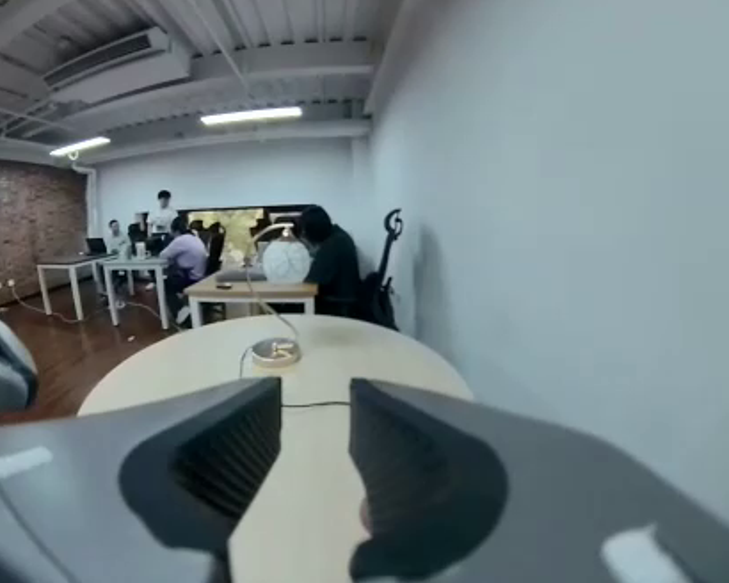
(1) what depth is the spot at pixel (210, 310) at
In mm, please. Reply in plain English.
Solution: The spot at pixel (210, 310) sits 2732 millimetres from the camera.
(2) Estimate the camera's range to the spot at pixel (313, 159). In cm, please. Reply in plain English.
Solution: Seen from the camera, the spot at pixel (313, 159) lies at a depth of 382.2 centimetres.
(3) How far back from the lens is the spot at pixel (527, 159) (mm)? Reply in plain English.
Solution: The spot at pixel (527, 159) is at a depth of 765 millimetres.
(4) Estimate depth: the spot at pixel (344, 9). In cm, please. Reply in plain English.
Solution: The camera is separated from the spot at pixel (344, 9) by 152.7 centimetres.
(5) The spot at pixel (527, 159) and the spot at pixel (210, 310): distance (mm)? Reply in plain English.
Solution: A straight line from the spot at pixel (527, 159) to the spot at pixel (210, 310) would be 3076 millimetres long.
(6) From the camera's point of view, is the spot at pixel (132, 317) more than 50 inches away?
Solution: yes
